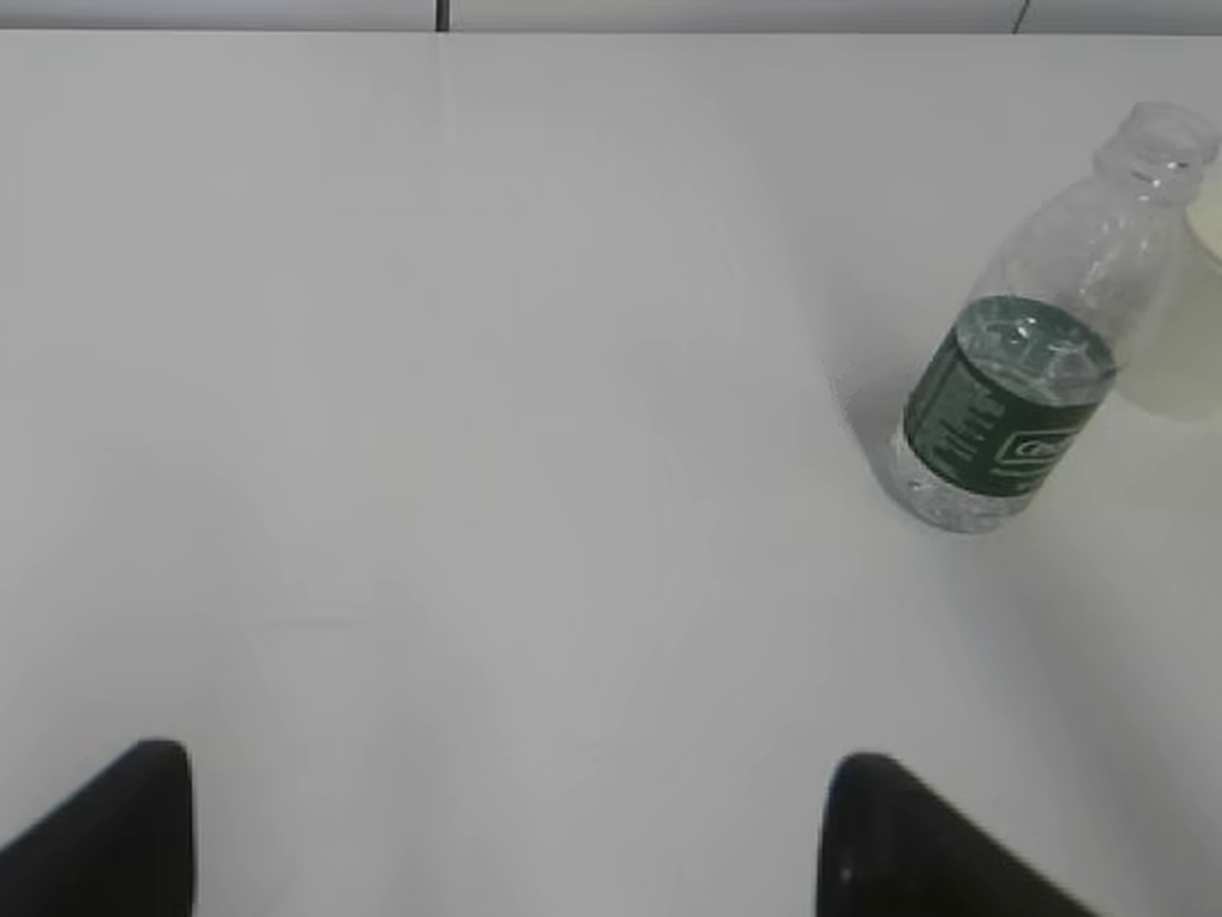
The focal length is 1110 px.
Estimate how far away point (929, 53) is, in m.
0.71
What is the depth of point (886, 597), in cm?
42.5
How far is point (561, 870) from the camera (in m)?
0.34
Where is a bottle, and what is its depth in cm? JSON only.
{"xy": [1024, 367], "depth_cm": 40.0}
